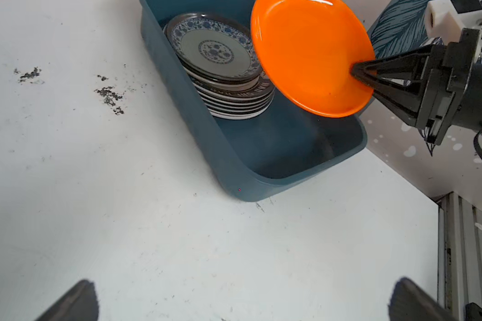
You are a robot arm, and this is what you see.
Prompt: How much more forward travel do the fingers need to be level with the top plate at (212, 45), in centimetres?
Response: Around 39.9 centimetres to go.

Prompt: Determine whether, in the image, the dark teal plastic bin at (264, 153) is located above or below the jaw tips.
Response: The dark teal plastic bin at (264, 153) appears above the jaw tips in the image.

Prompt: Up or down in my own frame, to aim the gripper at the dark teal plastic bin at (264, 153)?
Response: Shift down.

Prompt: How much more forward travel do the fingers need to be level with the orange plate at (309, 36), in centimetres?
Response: Around 28.4 centimetres to go.

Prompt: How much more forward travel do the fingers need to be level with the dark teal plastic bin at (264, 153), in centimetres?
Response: Around 31.1 centimetres to go.

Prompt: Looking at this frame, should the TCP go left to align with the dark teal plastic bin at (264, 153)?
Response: no

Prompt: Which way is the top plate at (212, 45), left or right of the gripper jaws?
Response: The answer is left.

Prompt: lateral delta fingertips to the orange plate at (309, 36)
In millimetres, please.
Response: About 79 millimetres right.

